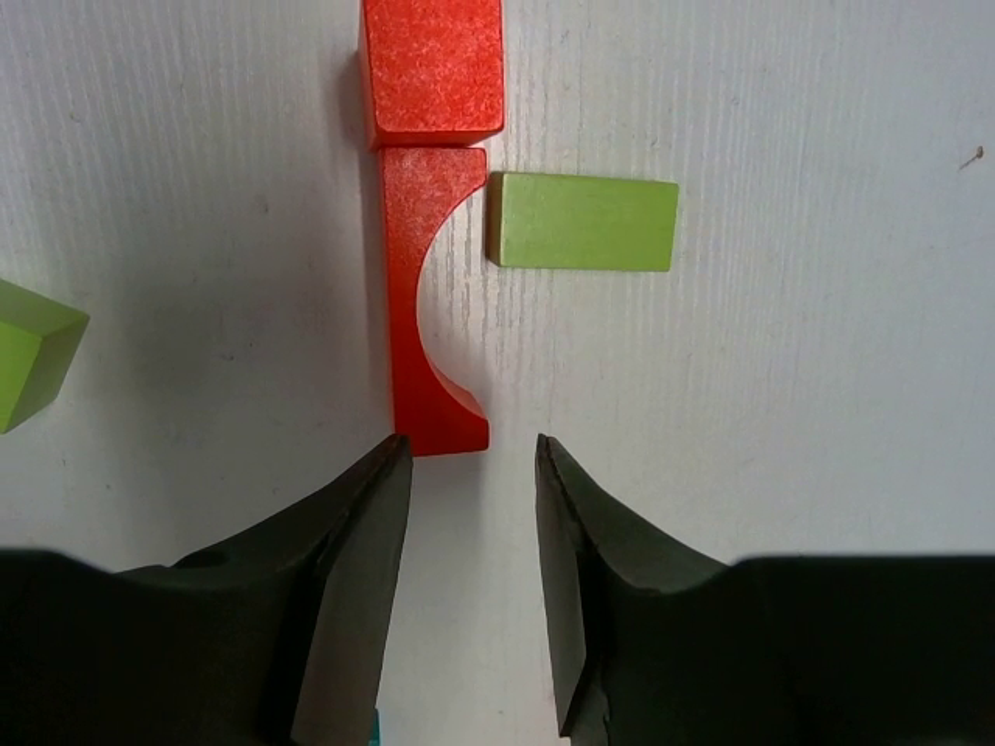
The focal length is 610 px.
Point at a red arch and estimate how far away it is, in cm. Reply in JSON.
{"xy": [403, 297], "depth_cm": 14.5}
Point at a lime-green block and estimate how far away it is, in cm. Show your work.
Location: (583, 223)
Edge pixels: (487, 219), (675, 226)
Span in the image = √((675 − 487)² + (226 − 219)²) = 188 px
Actual span ≈ 5.2 cm
Distance from the camera = focal length × actual span ÷ span in the image = 610 × 5.2 ÷ 188 = 16.9 cm
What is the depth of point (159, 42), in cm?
13.9
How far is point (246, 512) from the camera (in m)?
0.176
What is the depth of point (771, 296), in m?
0.195
